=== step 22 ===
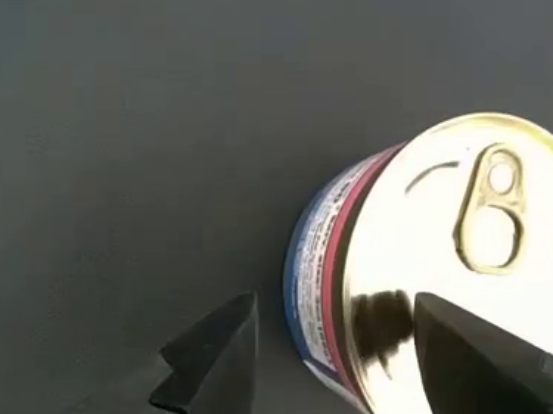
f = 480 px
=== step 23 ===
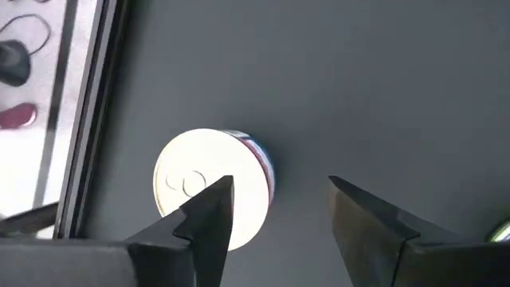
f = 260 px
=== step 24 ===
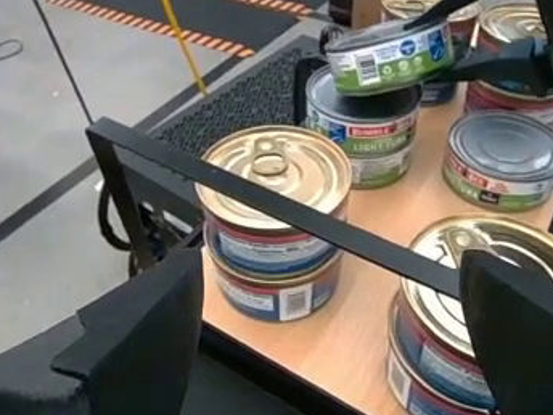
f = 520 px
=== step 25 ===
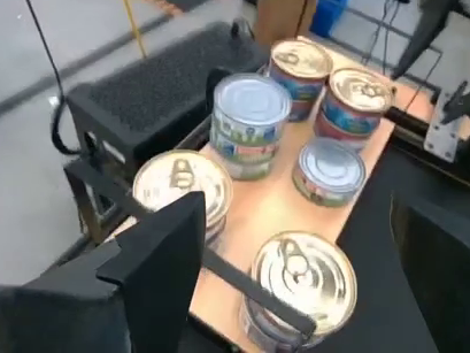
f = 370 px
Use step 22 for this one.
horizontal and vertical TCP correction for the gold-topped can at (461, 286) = 3.1 centimeters to the right; 0.6 centimeters up
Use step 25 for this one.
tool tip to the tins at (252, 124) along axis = 27.2 centimeters
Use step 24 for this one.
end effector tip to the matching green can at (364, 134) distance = 26.5 centimeters
